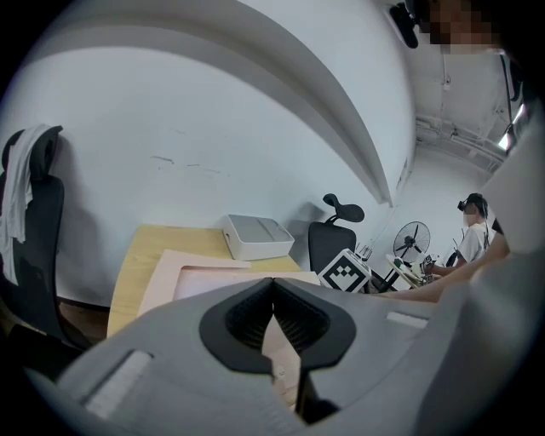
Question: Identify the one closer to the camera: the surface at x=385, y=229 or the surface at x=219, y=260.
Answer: Of the surface at x=385, y=229 and the surface at x=219, y=260, the one in front from the camera's view is the surface at x=219, y=260.

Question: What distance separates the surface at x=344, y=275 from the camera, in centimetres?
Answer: The camera is separated from the surface at x=344, y=275 by 18.8 cm.

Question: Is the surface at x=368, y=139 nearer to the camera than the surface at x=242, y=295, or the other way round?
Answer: Between the surface at x=242, y=295 and the surface at x=368, y=139, the one that comes first in depth is the surface at x=242, y=295.

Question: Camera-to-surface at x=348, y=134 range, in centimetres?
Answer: The z-distance from the camera to the surface at x=348, y=134 is 73.1 cm.

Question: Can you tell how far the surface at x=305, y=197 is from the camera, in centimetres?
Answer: In this image, the depth of the surface at x=305, y=197 is roughly 78.3 cm.

